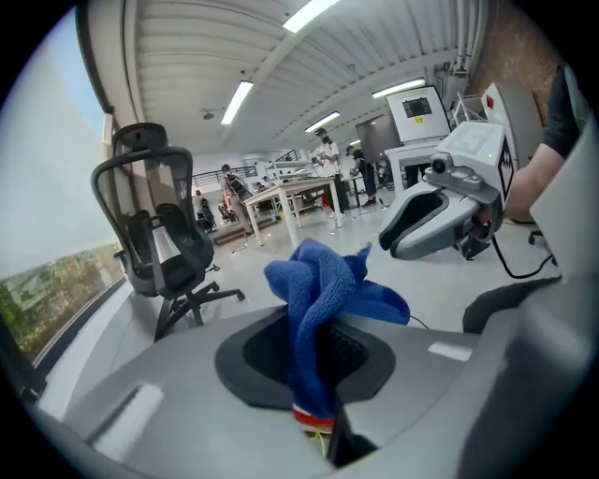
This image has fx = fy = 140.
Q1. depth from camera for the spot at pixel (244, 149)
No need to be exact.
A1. Around 4.2 meters.

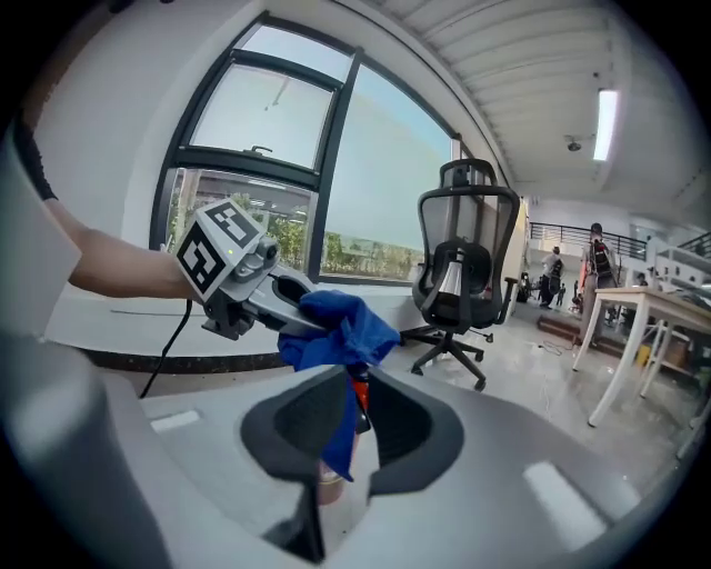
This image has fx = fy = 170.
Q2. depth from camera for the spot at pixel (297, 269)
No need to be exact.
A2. Around 1.1 meters.

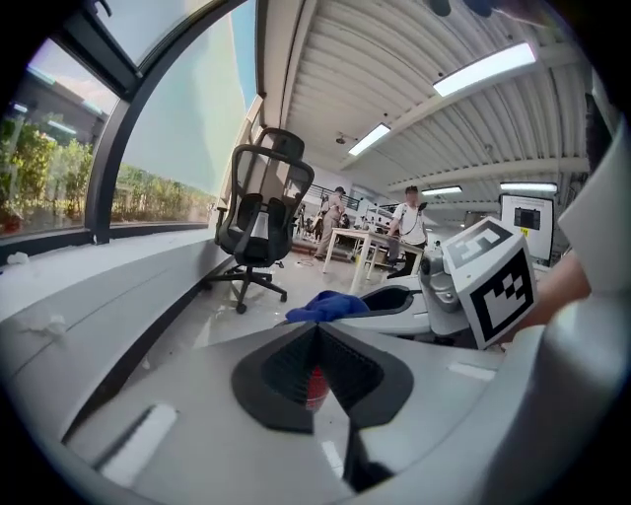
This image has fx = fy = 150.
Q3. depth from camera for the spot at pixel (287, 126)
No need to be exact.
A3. Around 2.9 meters.

